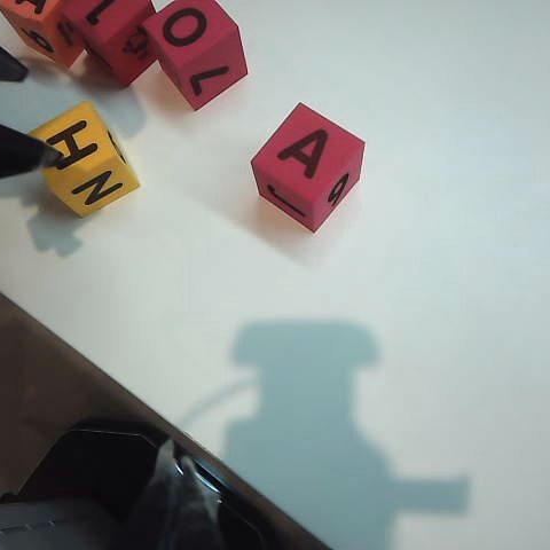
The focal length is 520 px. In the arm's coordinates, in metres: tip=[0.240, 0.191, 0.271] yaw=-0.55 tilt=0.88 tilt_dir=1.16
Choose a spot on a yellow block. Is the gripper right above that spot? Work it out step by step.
Yellow block: at (91, 177)
Spot straight below the gripper: (280, 457)
Gap right in the picture ≈ -0.122 m
Gap up in the picture ≈ 0.175 m
Picture right, in the arm's axes = (cos(yaw), sin(yaw)) = (cos(-0.55), sin(-0.55)) = (0.853, -0.523)
Picture up, in the arm's axes = (-sin(yaw), cos(yaw)) = (0.523, 0.853)
Move = gap right · picture right + gap up · picture up = -0.122 · (0.853, -0.523) + 0.175 · (0.523, 0.853) = (-0.013, 0.213) m
Target = tip + move = (0.240, 0.191) + (-0.013, 0.213) = (0.227, 0.404) m
Length of the move = √((-0.013)² + 0.213²) = 0.213 m
Lined up (within 0.02 m)? 0.213 ≥ 0.02, so no
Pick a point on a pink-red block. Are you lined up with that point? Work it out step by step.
Pink-red block: at (109, 23)
Spot straight below the gripper: (280, 457)
Gap right in the picture ≈ -0.113 m
Gap up in the picture ≈ 0.290 m
Picture right, in the arm's axes = (cos(yaw), sin(yaw)) = (cos(-0.55), sin(-0.55)) = (0.853, -0.523)
Picture up, in the arm's axes = (-sin(yaw), cos(yaw)) = (0.523, 0.853)
Move = gap right · picture right + gap up · picture up = -0.113 · (0.853, -0.523) + 0.290 · (0.523, 0.853) = (0.055, 0.306) m
Target = tip + move = (0.240, 0.191) + (0.055, 0.306) = (0.295, 0.497) m
Length of the move = √(0.055² + 0.306²) = 0.311 m
Lined up (within 0.02 m)? 0.311 ≥ 0.02, so no
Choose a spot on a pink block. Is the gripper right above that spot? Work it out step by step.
Pink block: at (307, 166)
Spot straight below the gripper: (280, 457)
Gap right in the picture ≈ 0.024 m
Gap up in the picture ≈ 0.168 m
Picture right, in the arm's axes = (cos(yaw), sin(yaw)) = (cos(-0.55), sin(-0.55)) = (0.853, -0.523)
Picture up, in the arm's axes = (-sin(yaw), cos(yaw)) = (0.523, 0.853)
Move = gap right · picture right + gap up · picture up = 0.024 · (0.853, -0.523) + 0.168 · (0.523, 0.853) = (0.108, 0.131) m
Target = tip + move = (0.240, 0.191) + (0.108, 0.131) = (0.348, 0.322) m
Length of the move = √(0.108² + 0.131²) = 0.170 m
Lined up (within 0.02 m)? 0.170 ≥ 0.02, so no
